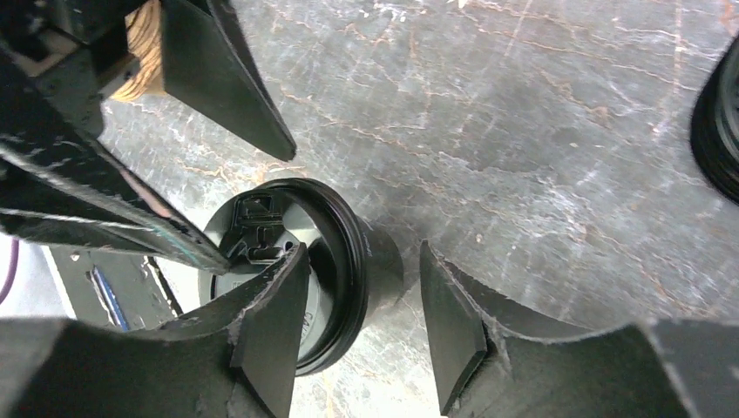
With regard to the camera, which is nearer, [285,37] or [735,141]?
[735,141]

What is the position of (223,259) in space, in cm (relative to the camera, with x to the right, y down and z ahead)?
(-6.2, 2.1, 16.1)

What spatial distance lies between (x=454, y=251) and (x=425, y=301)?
0.355 ft

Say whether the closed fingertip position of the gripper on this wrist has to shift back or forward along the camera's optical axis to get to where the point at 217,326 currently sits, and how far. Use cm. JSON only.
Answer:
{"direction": "back", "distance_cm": 7.8}

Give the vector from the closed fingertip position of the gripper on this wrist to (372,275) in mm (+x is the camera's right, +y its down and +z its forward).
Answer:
(4, 12, 17)

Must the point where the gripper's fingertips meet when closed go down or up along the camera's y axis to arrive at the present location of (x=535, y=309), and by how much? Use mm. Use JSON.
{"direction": "down", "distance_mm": 39}

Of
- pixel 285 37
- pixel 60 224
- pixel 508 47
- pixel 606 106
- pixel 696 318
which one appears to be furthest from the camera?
pixel 285 37

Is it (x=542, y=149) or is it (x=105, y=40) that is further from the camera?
(x=542, y=149)

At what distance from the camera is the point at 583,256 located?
0.666 feet

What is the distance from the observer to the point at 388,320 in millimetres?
246

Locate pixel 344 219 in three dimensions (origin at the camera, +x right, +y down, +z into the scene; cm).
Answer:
(-1.0, 0.4, 16.1)

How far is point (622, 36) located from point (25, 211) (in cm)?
28.8

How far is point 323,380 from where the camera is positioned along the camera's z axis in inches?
10.29

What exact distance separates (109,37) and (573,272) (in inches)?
9.94

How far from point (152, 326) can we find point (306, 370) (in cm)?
25.6

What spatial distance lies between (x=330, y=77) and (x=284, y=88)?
0.145 ft

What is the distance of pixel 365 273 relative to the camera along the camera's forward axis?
15.6 centimetres

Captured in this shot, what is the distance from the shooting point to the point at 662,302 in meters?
0.186

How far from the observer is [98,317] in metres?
0.372

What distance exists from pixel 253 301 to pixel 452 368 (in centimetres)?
5.0

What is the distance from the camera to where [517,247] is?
0.714ft

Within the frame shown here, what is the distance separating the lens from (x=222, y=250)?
172 millimetres

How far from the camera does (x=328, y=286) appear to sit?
150 millimetres

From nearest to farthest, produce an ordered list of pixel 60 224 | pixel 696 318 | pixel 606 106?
pixel 60 224, pixel 696 318, pixel 606 106

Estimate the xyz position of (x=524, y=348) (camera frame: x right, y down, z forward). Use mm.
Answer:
(21, 18, 50)

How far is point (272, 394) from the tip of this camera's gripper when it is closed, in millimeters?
69

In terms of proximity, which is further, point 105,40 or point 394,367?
point 394,367
